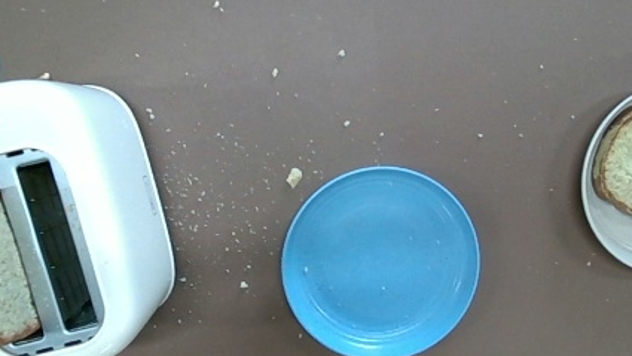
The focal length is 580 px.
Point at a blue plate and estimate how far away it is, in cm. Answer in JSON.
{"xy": [379, 252], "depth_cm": 58.8}
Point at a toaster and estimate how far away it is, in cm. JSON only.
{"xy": [58, 148], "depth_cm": 41.0}
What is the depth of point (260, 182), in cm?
58.1
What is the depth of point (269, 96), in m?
0.571
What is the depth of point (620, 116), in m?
0.578
